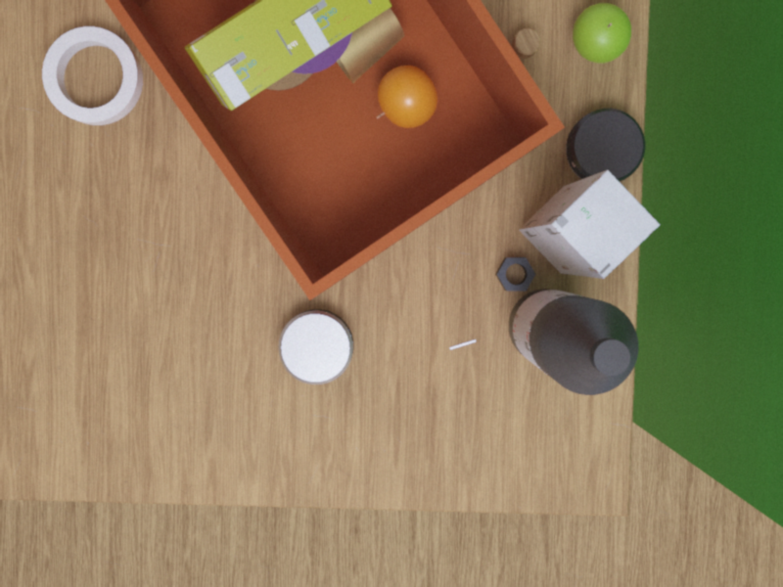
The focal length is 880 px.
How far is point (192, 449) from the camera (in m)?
1.044
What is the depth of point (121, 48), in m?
0.998
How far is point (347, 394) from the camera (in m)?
1.041
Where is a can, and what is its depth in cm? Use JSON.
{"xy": [606, 144], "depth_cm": 99.3}
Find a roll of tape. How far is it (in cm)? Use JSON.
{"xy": [61, 61], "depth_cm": 100.4}
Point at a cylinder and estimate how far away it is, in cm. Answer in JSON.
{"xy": [526, 43], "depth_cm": 99.9}
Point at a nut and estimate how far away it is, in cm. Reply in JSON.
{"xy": [526, 280], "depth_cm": 101.5}
